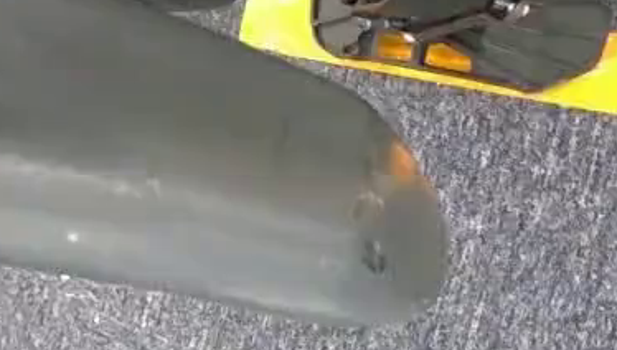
Relative to the camera, point [556, 160] sits at a depth of 590 millimetres.
The distance from point [444, 314] to point [556, 160] is 153 millimetres.
From the lens, point [444, 314] is about 617 millimetres away.
The 3D distance between point [584, 321] and point [482, 230] comes to 104 millimetres.
Relative to the camera, point [584, 321] sits at a depth of 579 millimetres.
Measured from the camera, point [503, 340] is 599 millimetres away.
The photo places point [482, 230] at a depth of 608 millimetres.
Along the camera's viewing axis, point [566, 70] is 578 millimetres out.
